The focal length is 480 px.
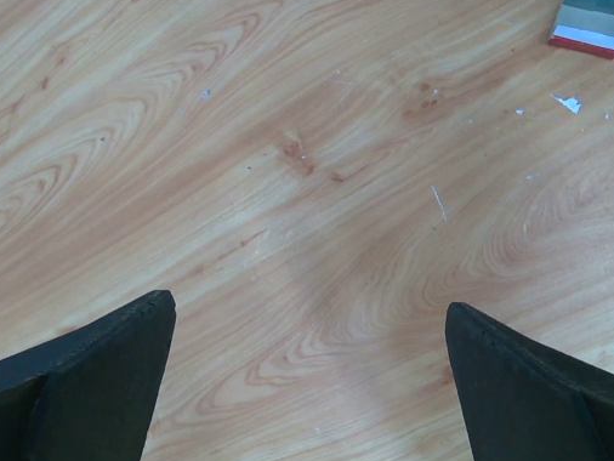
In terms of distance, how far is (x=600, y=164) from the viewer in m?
0.271

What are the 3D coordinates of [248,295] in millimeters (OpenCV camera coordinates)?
(-39, 44, 317)

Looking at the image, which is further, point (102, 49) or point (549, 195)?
point (102, 49)

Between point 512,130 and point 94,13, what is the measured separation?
0.310 m

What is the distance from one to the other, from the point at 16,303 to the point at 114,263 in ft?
0.304

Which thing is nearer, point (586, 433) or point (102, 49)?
point (586, 433)

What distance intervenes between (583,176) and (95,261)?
1.078 feet

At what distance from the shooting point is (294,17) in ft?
1.052

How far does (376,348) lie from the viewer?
0.295m

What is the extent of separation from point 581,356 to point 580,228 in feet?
0.241

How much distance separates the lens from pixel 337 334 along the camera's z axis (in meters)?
0.302

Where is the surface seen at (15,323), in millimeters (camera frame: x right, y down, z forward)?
(-225, 72, 361)

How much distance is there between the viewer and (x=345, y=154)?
307mm

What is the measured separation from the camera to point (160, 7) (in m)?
0.345

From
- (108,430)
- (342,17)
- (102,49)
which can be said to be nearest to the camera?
(108,430)

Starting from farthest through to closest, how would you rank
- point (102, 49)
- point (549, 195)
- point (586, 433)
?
point (102, 49)
point (549, 195)
point (586, 433)

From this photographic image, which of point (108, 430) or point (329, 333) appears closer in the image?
point (108, 430)

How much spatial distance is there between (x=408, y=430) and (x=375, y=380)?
0.036m

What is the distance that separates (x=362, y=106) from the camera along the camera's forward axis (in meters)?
0.306

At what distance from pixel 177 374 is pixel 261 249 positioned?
0.349 feet

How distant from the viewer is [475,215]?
0.939 feet

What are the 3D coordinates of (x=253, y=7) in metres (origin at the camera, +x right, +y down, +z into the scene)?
(-0.037, -0.152, 0.328)

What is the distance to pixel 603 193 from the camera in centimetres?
27.0
